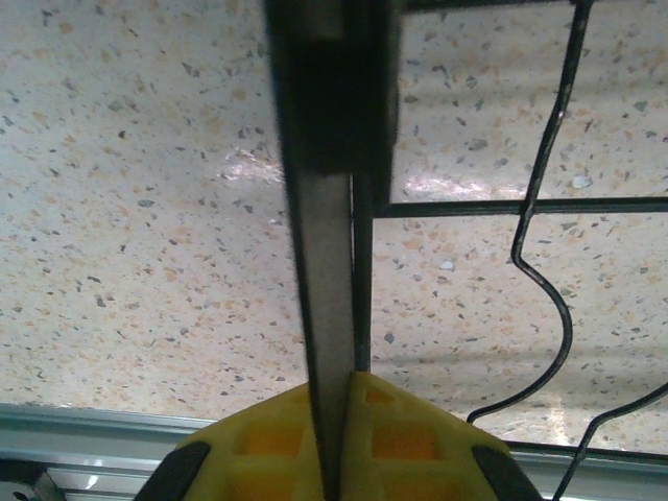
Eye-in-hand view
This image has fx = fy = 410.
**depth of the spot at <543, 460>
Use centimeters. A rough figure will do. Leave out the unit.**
19

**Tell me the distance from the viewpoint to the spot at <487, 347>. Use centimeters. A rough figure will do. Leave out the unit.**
14

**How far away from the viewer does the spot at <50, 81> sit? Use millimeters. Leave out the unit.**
95

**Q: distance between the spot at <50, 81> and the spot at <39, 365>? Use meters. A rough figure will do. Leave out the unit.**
0.12

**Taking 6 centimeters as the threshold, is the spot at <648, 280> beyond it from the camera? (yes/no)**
Yes.

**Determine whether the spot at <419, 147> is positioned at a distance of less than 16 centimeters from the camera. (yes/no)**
Yes.

